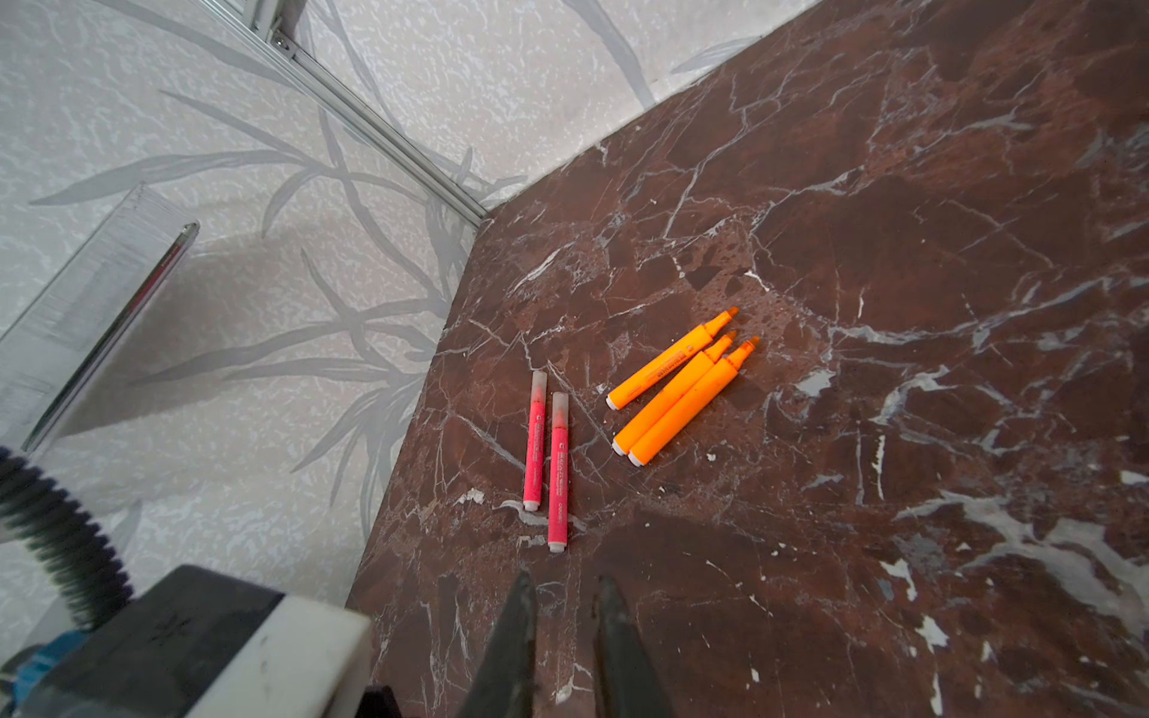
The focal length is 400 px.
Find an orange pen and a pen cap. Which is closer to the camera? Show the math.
Orange pen: at (727, 365), depth ≈ 28.3 cm
Pen cap: at (560, 402), depth ≈ 39.2 cm
Compare the depths: 28.3 < 39.2
Closer to the camera: orange pen
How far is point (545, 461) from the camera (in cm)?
38.7
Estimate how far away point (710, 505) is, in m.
0.266
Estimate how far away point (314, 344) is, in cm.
60.1
